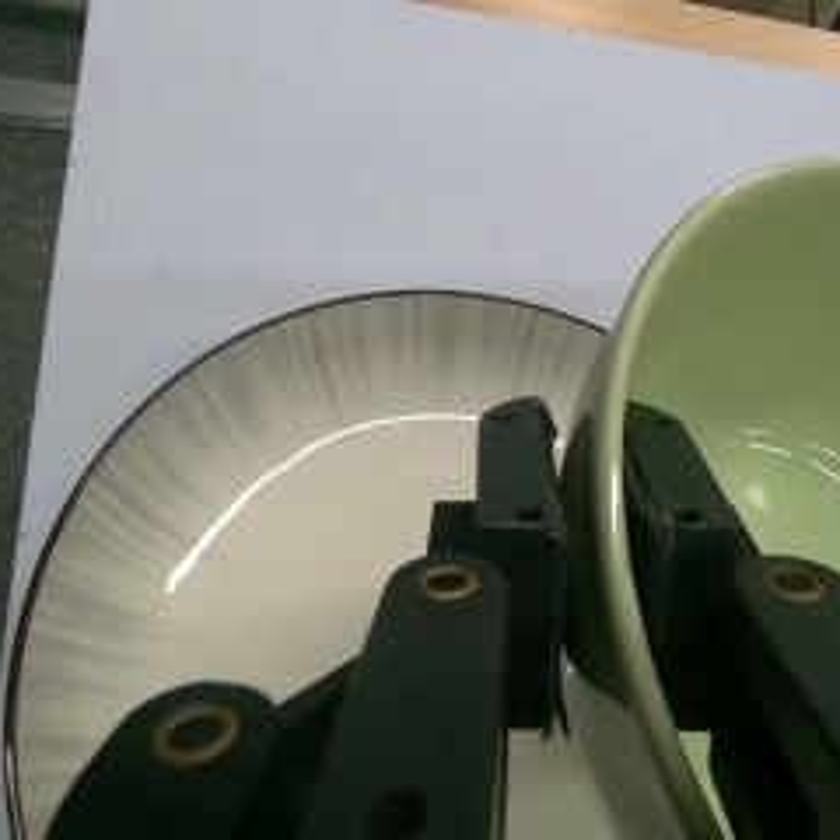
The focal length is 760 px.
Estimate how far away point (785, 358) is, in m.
0.16
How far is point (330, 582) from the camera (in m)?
0.18
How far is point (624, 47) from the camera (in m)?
0.37
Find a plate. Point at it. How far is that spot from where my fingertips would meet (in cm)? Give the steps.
Where the fingertips would meet: pixel (562, 470), depth ≈ 11.4 cm
Plate: pixel (246, 516), depth ≈ 17.8 cm
Forward = object depth - fingertip depth = 17.8 - 11.4 = 6.4 cm
Right of the fingertips ≈ -6.8 cm
Down from the fingertips ≈ 1.5 cm
Straight-line distance = √(forward² + right² + down²) = √(6.4² + (-6.8)² + 1.5²) = 9.5 cm
